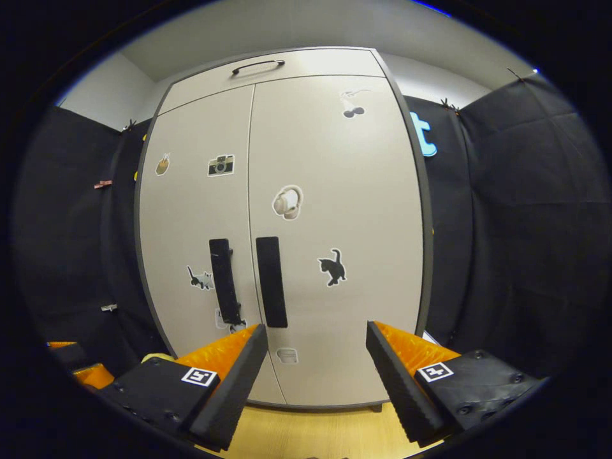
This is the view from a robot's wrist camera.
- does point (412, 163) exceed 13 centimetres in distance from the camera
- yes
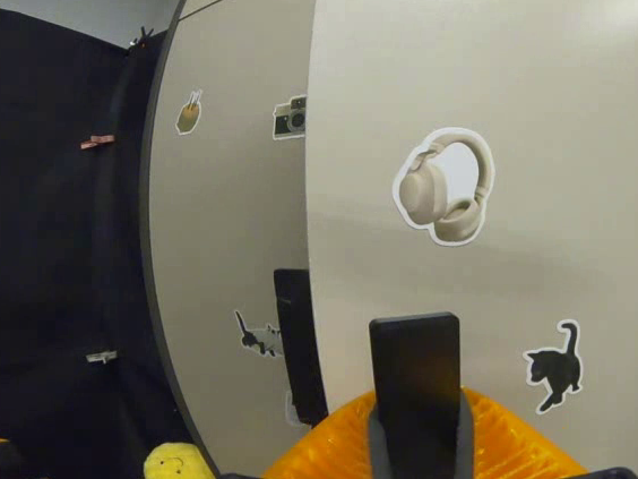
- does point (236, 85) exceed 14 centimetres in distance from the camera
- yes
